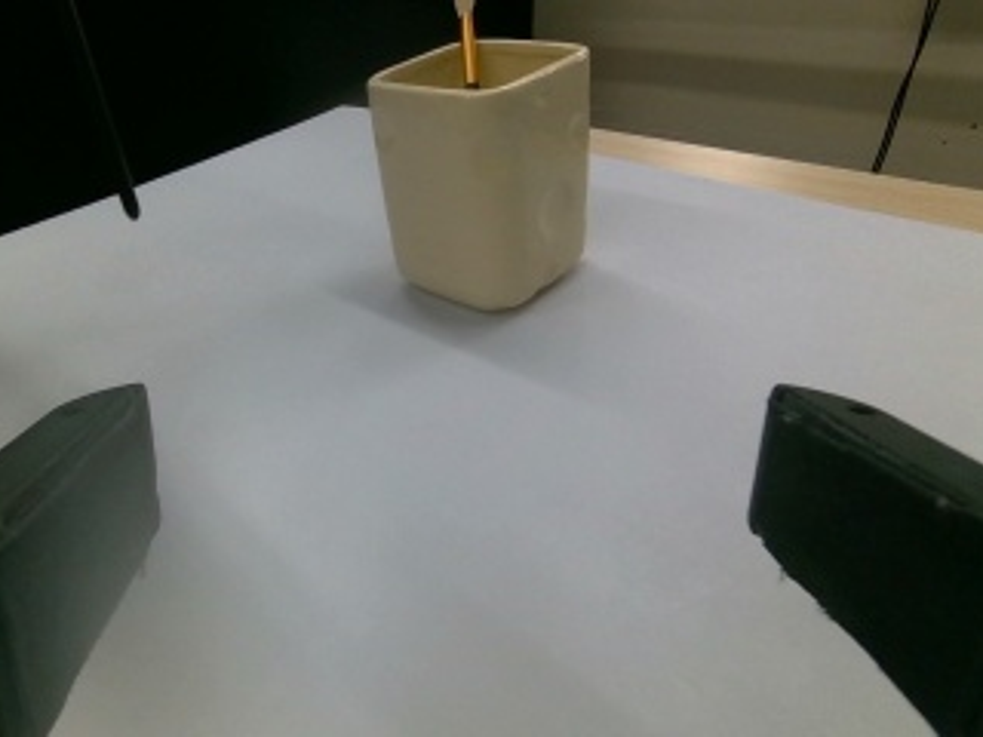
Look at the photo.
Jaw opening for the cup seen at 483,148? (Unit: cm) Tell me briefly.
Edge to edge, the cup seen at 483,148 spans 9.6 centimetres.

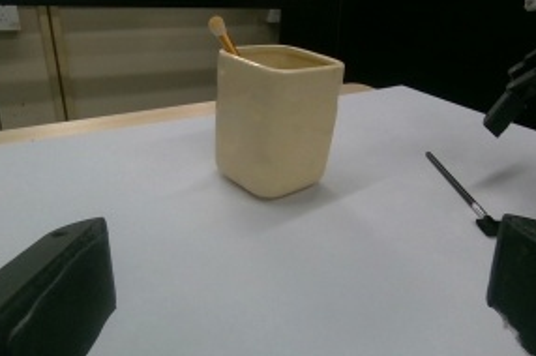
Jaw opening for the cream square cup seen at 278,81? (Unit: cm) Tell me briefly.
Edge to edge, the cream square cup seen at 278,81 spans 10.1 centimetres.

